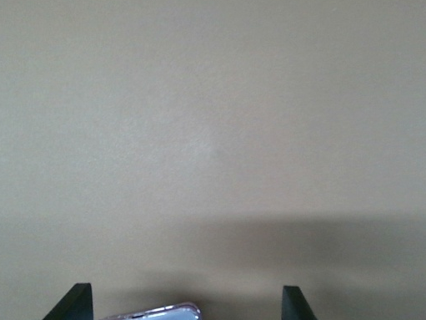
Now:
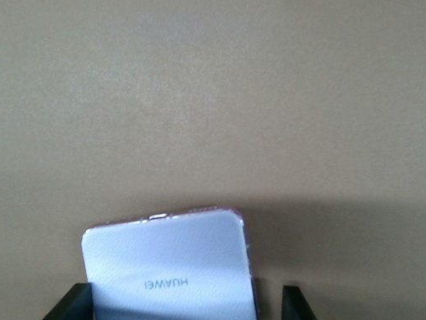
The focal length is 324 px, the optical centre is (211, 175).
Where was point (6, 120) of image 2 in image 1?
[28, 248]
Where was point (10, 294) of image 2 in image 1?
out of view
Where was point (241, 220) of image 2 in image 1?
[196, 316]
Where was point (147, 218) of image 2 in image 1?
[132, 317]
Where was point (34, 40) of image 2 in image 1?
[45, 190]
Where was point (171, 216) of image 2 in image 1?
[148, 315]
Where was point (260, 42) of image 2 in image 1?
[201, 180]
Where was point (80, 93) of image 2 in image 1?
[78, 226]
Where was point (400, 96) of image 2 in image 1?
[305, 210]
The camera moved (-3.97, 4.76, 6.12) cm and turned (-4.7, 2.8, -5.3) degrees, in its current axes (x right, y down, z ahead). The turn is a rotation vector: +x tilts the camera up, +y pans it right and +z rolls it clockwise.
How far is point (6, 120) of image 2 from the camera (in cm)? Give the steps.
Same point in image 1: (28, 248)
Lens distortion: small
Without the rotation = (28, 248) rotated by (4.7, -2.8, 5.3) degrees = (4, 204)
Disparity in y = 204 - 120 = 84 px
Pixels from centre = 204 - 175 = 29 px
Depth = (focal length * move down - pixels from centre * move ahead) / disparity = (324 * 4.76 - 29 * 6.12) / 84 = (1542.24 - 177.48) / 84 = 1364.76 / 84 = 16.2 cm
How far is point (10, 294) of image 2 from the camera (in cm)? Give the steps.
Same point in image 1: out of view, so can't triangulate
Estimated depth ~ 16.3 cm
